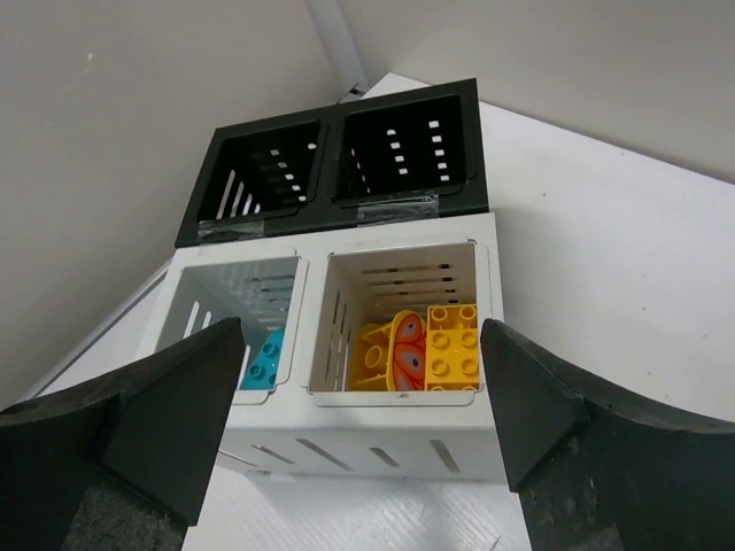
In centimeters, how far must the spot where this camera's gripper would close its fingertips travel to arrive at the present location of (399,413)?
5.1

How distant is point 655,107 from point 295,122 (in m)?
0.27

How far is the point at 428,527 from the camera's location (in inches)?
10.66

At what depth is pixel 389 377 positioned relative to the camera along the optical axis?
235 mm

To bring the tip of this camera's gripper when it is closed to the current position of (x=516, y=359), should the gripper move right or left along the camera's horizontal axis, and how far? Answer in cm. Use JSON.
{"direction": "right", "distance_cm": 4.0}

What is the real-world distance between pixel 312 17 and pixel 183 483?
519mm

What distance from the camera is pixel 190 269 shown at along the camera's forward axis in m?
0.26

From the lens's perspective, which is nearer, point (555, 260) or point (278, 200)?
point (555, 260)

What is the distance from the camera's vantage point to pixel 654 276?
31.7cm

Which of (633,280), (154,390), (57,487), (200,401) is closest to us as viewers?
(57,487)

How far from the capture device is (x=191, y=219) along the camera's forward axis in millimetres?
280

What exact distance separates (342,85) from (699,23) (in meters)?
0.39

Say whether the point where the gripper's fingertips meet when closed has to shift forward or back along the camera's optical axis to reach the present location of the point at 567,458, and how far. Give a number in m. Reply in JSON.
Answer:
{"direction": "back", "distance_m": 0.067}

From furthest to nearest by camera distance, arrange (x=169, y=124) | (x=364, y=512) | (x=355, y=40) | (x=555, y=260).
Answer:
(x=355, y=40) → (x=169, y=124) → (x=555, y=260) → (x=364, y=512)

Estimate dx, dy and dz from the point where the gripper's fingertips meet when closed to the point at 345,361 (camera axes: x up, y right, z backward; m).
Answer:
(-0.029, -0.012, -0.095)

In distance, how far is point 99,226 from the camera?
0.43m

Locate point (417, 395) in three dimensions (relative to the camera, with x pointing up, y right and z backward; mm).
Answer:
(-50, 16, -182)

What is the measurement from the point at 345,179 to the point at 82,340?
13.93 inches

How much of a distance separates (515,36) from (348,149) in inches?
8.05

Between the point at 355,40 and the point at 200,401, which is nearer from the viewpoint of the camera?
the point at 200,401

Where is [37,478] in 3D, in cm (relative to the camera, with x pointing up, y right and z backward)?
(-2.8, -4.6, -6.1)

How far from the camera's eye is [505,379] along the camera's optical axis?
0.396 feet

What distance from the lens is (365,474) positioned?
0.30 m

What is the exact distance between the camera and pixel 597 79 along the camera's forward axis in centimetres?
35.8

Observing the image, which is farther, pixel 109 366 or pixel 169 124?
pixel 169 124

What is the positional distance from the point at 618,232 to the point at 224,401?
31.9 centimetres

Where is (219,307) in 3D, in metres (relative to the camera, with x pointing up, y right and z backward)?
(-0.022, -0.101, -0.287)
